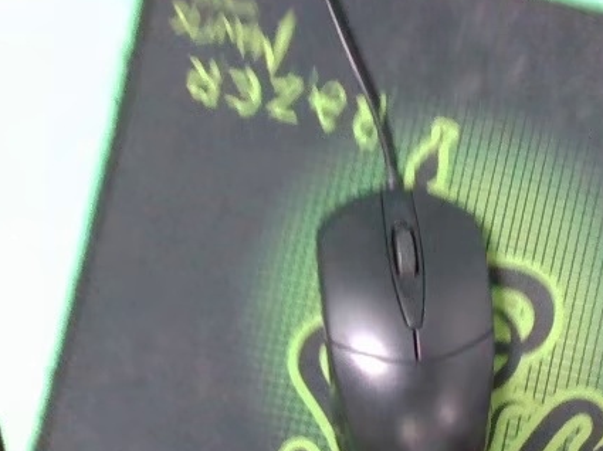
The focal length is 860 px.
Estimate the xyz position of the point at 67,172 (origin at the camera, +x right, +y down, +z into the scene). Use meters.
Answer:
(-0.084, -0.019, 0.316)

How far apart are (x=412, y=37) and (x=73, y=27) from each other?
0.403ft

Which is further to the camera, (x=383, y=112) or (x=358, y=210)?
(x=383, y=112)

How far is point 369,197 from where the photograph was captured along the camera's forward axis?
0.299 meters

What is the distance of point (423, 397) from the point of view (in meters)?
0.277

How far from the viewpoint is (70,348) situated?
1.021 ft

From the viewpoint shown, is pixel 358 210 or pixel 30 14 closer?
pixel 358 210

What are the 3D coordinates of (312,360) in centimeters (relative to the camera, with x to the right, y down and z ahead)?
(0.4, 4.9, 31.1)

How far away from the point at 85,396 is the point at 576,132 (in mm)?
203

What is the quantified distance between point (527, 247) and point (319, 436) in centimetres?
10.3

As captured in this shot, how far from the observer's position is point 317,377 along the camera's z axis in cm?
31.1

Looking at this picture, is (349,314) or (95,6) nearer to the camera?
(349,314)

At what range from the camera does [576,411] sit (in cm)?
31.1

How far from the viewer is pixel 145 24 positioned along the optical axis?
1.043 feet

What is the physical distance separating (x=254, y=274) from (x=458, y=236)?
0.075 metres

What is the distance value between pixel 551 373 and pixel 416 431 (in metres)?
0.065

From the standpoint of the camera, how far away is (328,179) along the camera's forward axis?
12.41 inches

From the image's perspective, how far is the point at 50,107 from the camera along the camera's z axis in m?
0.317

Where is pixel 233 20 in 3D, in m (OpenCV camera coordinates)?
(-0.025, -0.074, 0.318)

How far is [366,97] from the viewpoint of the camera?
316 mm

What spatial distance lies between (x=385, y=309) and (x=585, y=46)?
0.128m
